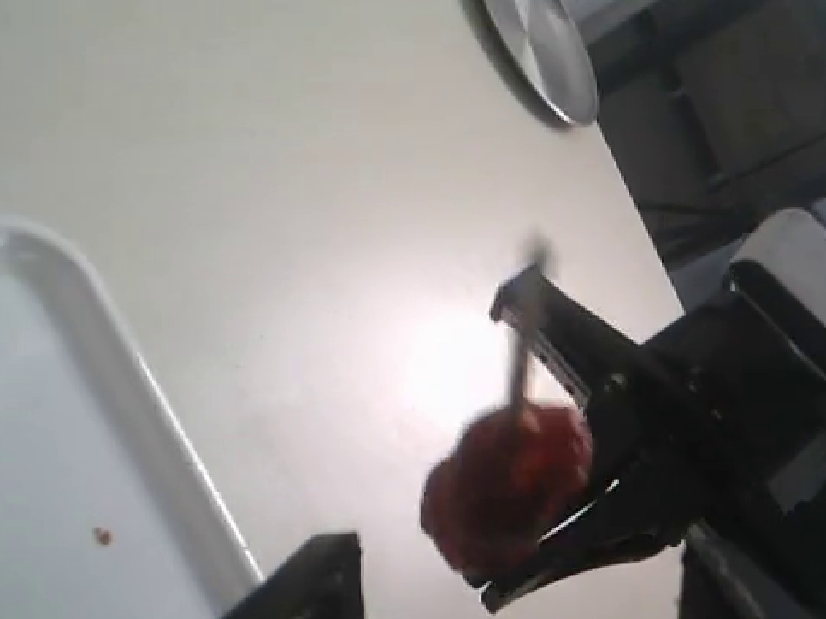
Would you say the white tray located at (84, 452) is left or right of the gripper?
left
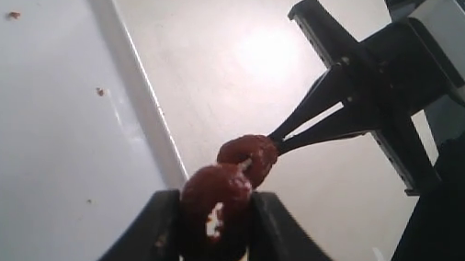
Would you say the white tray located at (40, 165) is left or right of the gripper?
left
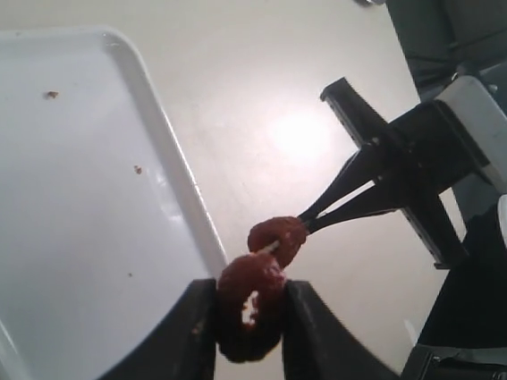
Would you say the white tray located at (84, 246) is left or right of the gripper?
left
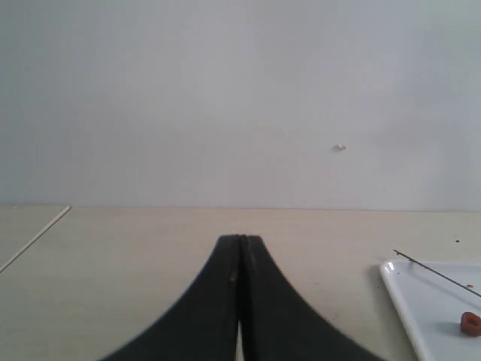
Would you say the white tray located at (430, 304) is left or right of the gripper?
right
